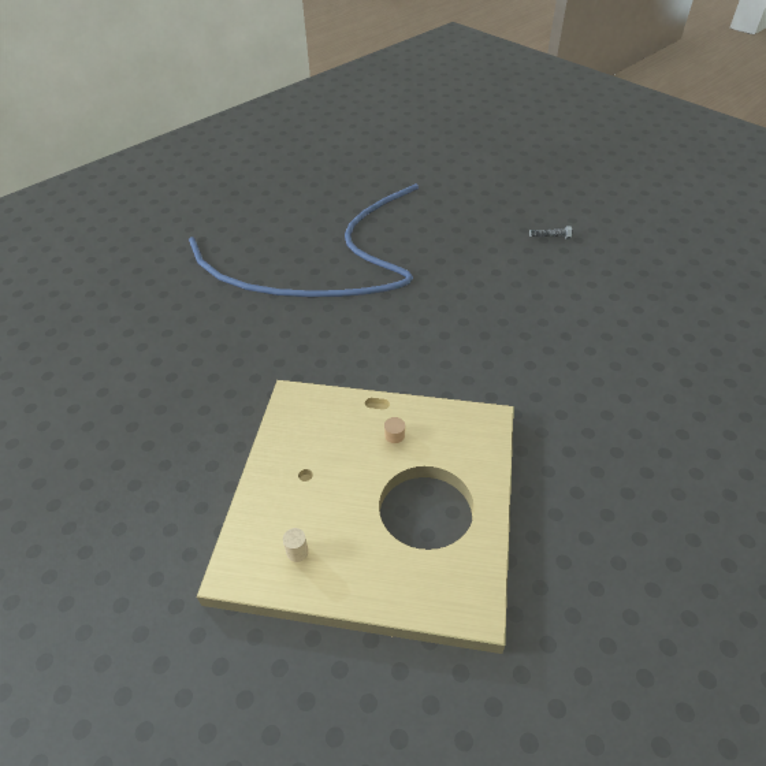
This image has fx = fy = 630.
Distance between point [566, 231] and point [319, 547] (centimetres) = 28 centimetres
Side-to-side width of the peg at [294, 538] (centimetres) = 1 centimetre
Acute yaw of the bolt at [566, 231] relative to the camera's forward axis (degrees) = 88°
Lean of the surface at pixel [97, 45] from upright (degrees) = 0°
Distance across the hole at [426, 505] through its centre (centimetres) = 4 centimetres
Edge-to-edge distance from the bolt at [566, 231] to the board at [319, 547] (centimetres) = 16 centimetres
